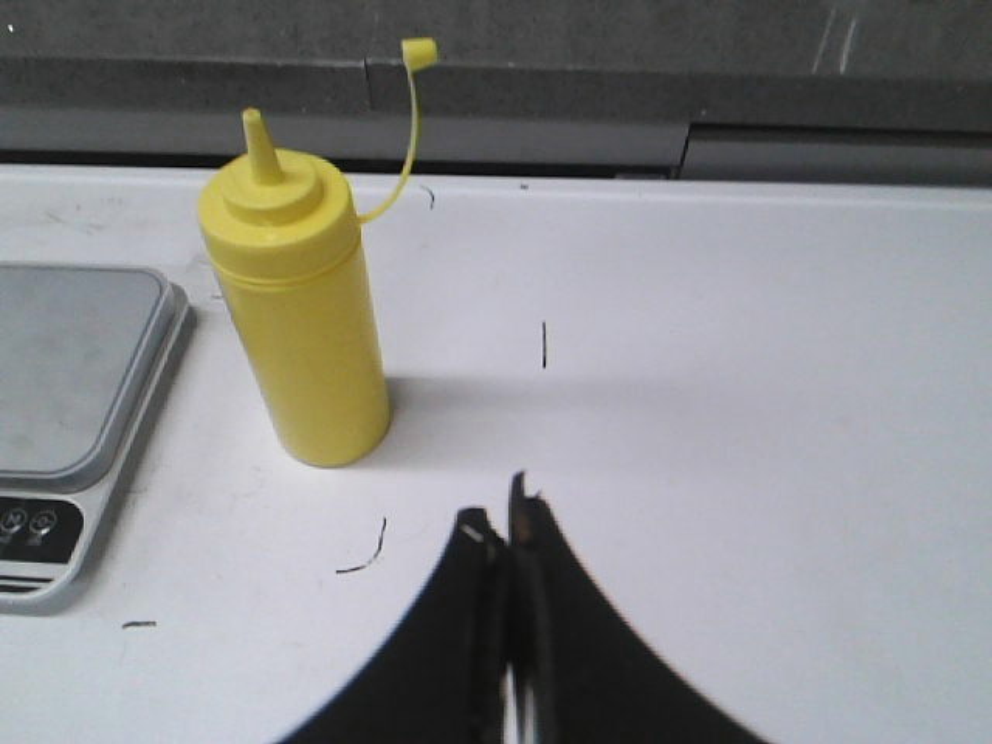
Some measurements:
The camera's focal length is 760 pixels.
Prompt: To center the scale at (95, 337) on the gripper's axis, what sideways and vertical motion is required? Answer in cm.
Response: Move the gripper 22.2cm left and 6.8cm down.

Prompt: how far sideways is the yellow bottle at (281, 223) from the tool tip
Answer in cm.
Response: Just about 8.5cm left.

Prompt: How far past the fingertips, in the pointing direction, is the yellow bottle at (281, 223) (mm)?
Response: 192mm along the approach axis.

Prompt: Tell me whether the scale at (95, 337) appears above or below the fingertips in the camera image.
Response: In the camera image, the scale at (95, 337) is above the fingertips.

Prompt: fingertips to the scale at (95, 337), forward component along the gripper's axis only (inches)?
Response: 11.7in from the fingertips.

